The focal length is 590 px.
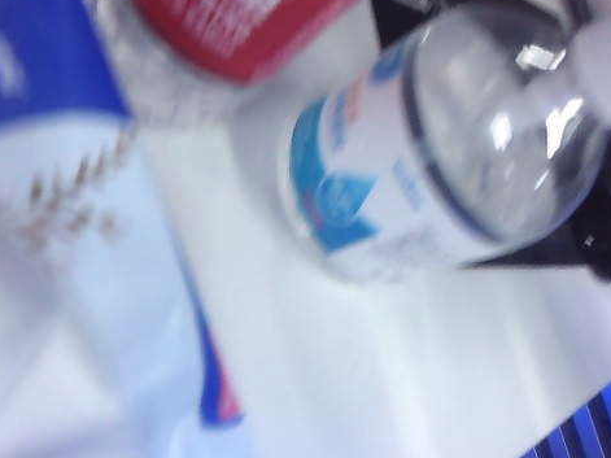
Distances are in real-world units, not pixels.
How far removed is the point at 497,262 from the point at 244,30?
0.711 feet

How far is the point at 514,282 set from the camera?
0.333 metres

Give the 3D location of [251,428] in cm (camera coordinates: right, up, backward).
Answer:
(-1.8, -6.7, -19.4)

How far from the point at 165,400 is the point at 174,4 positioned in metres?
0.103

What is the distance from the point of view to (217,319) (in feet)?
0.649

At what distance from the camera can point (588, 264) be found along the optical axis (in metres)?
0.397

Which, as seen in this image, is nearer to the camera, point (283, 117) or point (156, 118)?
point (156, 118)

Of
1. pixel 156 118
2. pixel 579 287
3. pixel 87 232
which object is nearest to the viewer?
pixel 87 232

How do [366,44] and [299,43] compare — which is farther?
[366,44]

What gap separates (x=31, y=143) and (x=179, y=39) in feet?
0.218

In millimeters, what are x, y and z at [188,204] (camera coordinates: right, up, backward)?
(-41, 9, -204)

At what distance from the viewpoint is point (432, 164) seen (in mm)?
190

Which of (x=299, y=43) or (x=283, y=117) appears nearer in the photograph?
(x=299, y=43)

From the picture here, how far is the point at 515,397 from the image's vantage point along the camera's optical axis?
0.301m

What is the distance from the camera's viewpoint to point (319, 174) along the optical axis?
21.7 centimetres

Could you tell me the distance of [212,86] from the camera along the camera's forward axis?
0.596 feet

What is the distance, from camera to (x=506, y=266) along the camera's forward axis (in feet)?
1.087

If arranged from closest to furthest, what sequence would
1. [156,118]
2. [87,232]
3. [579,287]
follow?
[87,232] → [156,118] → [579,287]

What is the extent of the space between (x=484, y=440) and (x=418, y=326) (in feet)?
0.207

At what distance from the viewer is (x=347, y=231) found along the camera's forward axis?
21.8 cm

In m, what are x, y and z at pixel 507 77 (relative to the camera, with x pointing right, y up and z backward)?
(0.065, 0.049, -0.196)

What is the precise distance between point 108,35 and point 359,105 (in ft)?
0.277

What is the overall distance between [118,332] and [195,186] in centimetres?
9.2
